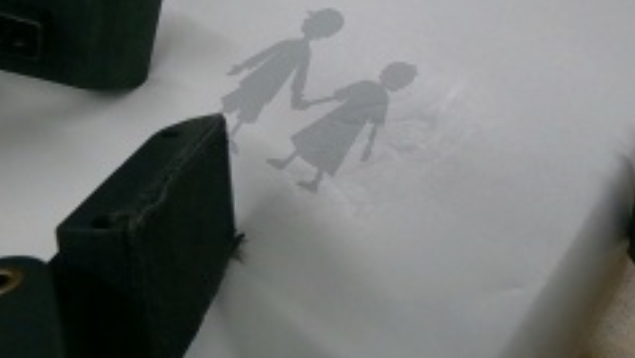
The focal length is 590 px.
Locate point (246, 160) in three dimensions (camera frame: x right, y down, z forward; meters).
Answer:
(-0.012, -0.003, 0.103)

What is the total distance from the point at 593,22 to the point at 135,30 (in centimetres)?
8.9

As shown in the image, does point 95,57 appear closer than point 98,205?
No

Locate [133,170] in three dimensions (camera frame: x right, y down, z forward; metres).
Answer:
(-0.023, -0.001, 0.079)

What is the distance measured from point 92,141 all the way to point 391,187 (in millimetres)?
58

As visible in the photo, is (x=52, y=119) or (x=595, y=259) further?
(x=52, y=119)

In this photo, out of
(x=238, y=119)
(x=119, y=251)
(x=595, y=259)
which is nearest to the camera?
(x=119, y=251)

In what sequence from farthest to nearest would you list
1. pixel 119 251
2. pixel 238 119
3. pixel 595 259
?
pixel 238 119, pixel 595 259, pixel 119 251

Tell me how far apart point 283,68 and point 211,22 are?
2.4 centimetres

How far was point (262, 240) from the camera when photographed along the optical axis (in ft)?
0.314

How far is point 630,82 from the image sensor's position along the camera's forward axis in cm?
9.4

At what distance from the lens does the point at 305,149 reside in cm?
10.1

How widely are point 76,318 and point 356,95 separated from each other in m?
0.057

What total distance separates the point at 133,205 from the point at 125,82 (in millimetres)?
50

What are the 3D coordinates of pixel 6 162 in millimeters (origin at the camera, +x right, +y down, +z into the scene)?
(-58, -3, 117)

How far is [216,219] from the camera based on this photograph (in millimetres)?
88

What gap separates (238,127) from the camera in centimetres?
10.7

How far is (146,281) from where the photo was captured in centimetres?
6.8

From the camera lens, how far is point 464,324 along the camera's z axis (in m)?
0.083

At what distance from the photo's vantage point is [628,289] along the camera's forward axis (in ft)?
0.402

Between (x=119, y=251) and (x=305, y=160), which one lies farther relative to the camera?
(x=305, y=160)

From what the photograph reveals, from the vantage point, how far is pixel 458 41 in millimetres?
107

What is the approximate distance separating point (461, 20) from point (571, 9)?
0.021 m
